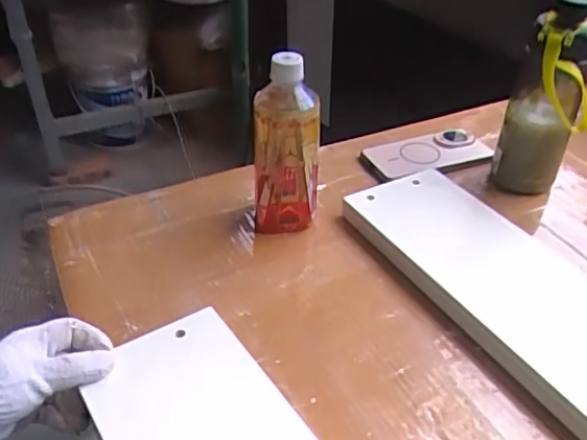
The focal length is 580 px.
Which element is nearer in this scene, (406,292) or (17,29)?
(406,292)

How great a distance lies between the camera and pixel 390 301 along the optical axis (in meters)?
0.559

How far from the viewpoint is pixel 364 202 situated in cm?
65.4

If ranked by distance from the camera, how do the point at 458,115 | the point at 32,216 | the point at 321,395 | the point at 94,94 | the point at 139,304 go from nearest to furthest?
the point at 321,395 < the point at 139,304 < the point at 458,115 < the point at 32,216 < the point at 94,94

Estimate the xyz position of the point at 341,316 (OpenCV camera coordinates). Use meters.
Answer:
(0.044, 0.089, 0.543)

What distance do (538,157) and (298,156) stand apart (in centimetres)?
29.2

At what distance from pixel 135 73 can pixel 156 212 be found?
179.4cm

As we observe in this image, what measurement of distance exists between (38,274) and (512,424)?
3.432 ft

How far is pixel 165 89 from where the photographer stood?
7.785 feet

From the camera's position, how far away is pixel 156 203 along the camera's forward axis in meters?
0.698

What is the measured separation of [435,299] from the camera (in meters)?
0.555

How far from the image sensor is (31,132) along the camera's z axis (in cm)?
250.0

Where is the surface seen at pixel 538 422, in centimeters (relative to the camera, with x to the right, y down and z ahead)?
(19.2, 15.9, 45.9)

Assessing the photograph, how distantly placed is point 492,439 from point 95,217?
0.471m

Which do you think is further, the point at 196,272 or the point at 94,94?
the point at 94,94

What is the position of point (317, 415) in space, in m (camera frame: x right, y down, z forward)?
(0.019, 0.154, 0.458)

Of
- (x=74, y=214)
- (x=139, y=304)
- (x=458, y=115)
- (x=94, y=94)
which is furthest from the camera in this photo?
(x=94, y=94)

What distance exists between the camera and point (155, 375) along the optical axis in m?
0.480

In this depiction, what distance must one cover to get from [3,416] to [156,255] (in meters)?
0.209

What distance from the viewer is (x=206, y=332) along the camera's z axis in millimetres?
512

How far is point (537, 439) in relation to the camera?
44.3cm

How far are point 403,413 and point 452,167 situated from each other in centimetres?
38.1

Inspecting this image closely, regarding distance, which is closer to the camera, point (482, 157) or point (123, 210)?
point (123, 210)
